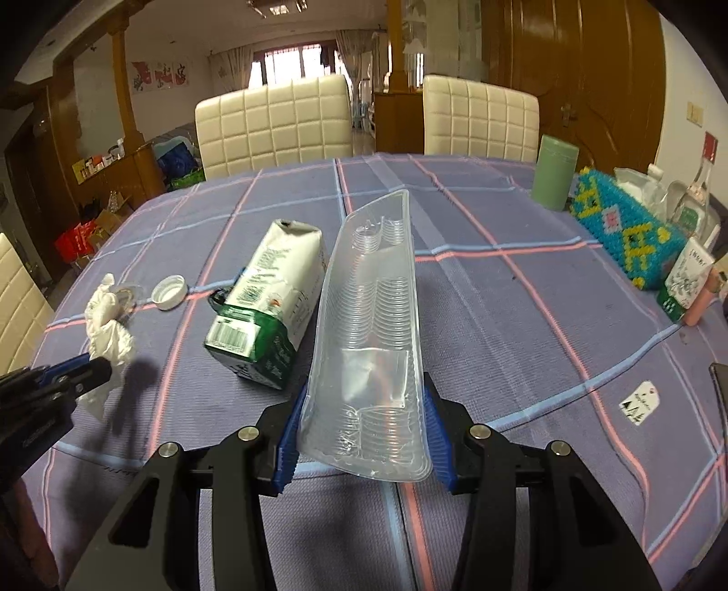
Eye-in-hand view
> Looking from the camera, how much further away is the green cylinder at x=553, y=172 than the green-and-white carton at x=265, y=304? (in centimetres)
16.4
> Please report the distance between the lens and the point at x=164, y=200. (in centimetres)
45.4
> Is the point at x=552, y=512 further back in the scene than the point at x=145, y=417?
no
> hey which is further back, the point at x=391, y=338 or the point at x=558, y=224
point at x=558, y=224
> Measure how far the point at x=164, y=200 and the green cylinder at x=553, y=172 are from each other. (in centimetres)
72.5
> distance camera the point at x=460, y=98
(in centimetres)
56.0
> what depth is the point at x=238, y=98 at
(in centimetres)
48.1
